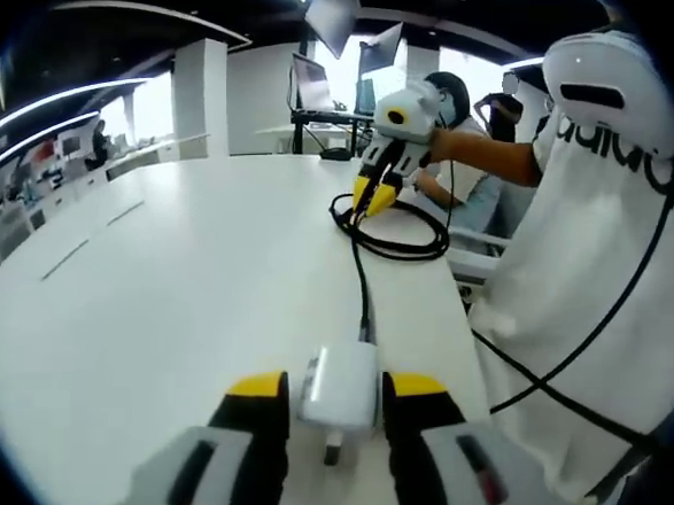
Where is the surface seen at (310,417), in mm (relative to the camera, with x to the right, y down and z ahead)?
(-10, 63, 76)

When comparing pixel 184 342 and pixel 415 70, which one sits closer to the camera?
pixel 184 342

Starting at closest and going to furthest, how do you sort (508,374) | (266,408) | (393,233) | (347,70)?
(266,408), (508,374), (393,233), (347,70)

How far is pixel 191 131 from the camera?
11.347 feet

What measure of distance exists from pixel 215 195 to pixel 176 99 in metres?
4.800

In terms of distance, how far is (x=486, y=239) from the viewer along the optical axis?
0.707 meters

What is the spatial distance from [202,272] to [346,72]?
4.707m

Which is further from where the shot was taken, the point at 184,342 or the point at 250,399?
the point at 184,342

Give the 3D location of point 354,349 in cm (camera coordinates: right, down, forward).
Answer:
(0.8, 4.5, 10.6)

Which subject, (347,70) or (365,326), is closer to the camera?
(365,326)

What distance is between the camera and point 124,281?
0.189m

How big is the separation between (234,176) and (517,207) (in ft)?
3.003

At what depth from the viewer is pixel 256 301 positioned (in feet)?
0.616

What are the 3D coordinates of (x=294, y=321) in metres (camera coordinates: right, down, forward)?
(-0.031, 0.051, 0.172)

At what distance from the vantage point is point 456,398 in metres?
0.119

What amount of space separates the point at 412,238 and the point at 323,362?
8.86 inches

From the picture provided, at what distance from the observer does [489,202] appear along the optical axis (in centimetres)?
80.6

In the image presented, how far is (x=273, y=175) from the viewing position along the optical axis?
516mm

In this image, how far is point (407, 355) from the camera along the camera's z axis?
0.151m

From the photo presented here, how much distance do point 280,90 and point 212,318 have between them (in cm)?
525.5

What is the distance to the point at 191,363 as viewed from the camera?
5.14 inches

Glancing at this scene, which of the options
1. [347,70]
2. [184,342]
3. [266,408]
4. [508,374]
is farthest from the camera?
[347,70]

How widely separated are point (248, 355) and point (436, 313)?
0.488ft
